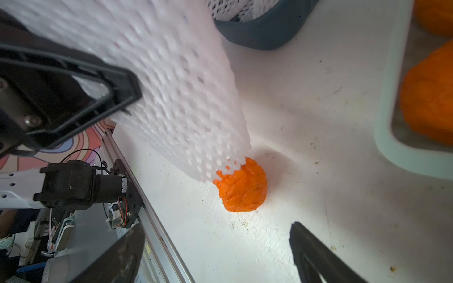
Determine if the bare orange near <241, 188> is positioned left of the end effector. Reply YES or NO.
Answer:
NO
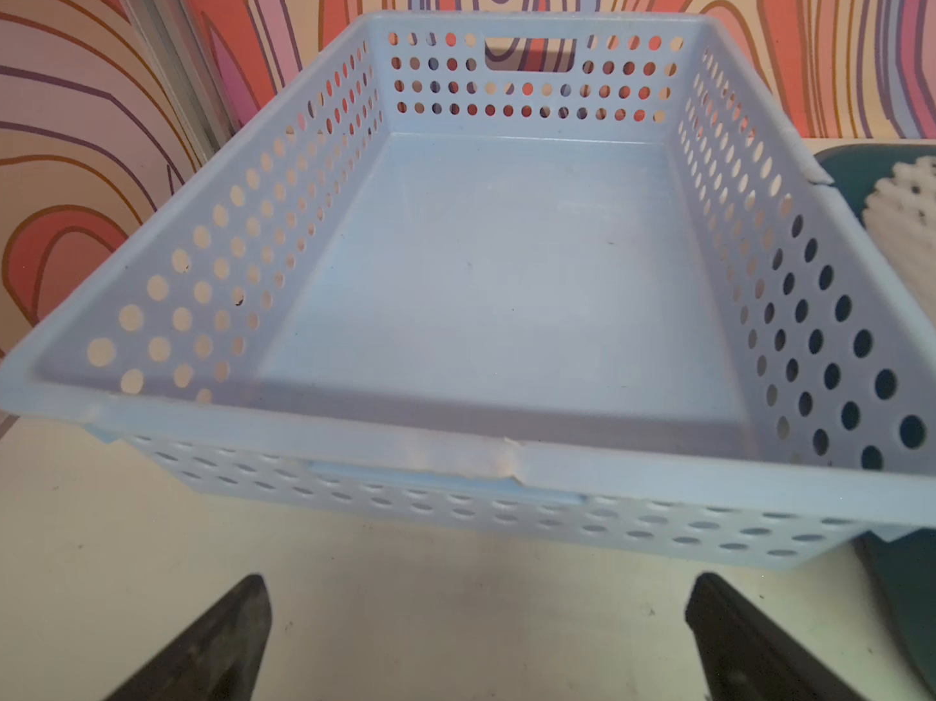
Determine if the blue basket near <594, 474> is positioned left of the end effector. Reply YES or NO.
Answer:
NO
